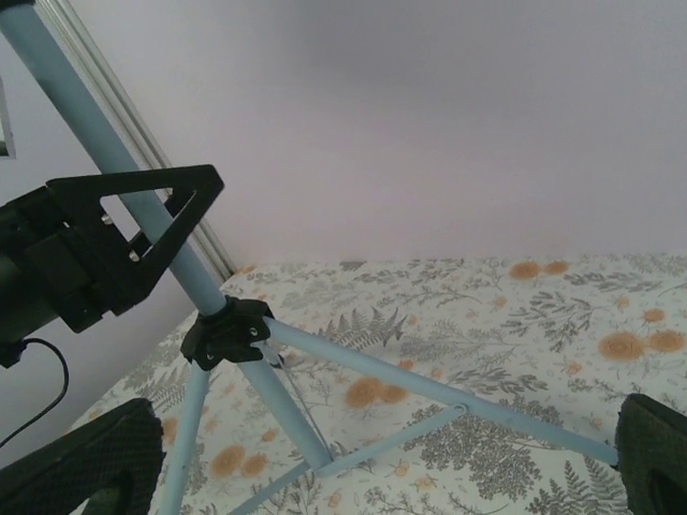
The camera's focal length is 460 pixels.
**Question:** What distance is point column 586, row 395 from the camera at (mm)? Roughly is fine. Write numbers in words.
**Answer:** four hundred seven millimetres

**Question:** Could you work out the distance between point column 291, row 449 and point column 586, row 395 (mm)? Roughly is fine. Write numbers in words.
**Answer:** three hundred nine millimetres

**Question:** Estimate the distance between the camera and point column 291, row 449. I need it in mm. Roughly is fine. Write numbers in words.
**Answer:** five hundred six millimetres

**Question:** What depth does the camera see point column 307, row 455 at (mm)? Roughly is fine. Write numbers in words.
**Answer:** three hundred ninety-six millimetres

